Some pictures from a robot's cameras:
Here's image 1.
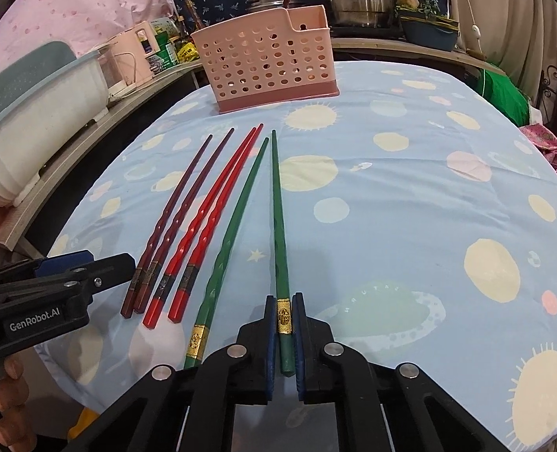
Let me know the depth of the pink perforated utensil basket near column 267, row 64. ~28.5 cm
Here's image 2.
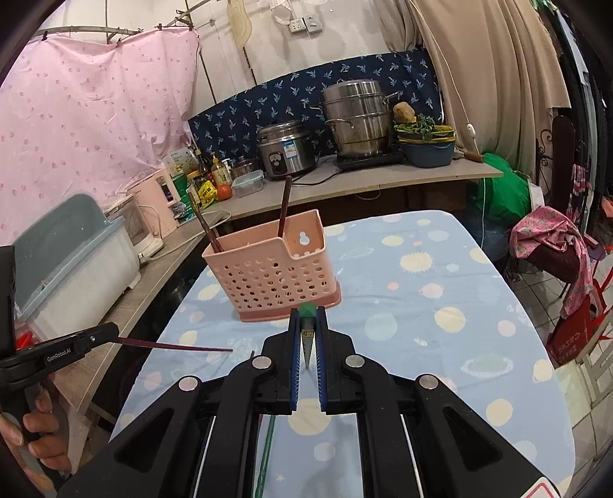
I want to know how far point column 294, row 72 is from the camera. ~97.2 cm
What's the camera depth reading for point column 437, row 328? ~28.3 cm
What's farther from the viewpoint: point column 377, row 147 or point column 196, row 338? point column 377, row 147
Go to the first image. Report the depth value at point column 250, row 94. ~32.0 cm
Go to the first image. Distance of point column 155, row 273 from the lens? ~15.9 cm
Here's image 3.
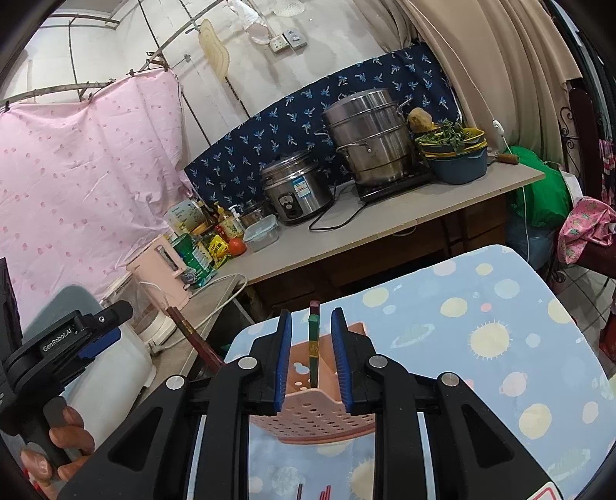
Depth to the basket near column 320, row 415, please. ~21.4 cm
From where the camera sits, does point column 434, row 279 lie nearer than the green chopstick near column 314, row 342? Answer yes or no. no
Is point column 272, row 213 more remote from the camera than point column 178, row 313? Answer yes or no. yes
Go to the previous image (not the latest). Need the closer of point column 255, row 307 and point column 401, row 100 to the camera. point column 255, row 307
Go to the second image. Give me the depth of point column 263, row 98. ~107.2 cm
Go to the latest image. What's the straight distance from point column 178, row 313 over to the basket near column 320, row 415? ~20.0 cm
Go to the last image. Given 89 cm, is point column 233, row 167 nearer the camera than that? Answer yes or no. no
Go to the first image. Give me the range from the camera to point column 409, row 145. ~19.9 cm
